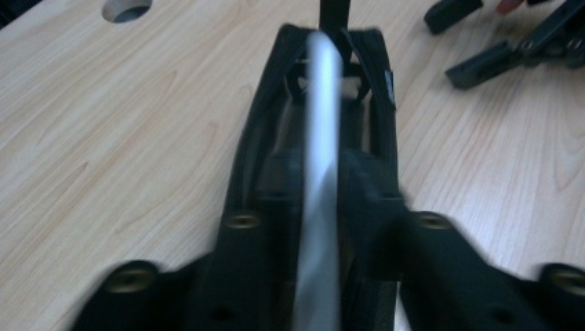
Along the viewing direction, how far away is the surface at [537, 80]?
Approx. 22.3 cm

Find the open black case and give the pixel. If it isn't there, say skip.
[375, 88]

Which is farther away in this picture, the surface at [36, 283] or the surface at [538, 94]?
The surface at [538, 94]

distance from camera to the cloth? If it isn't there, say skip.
skip

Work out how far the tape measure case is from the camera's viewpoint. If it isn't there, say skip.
skip

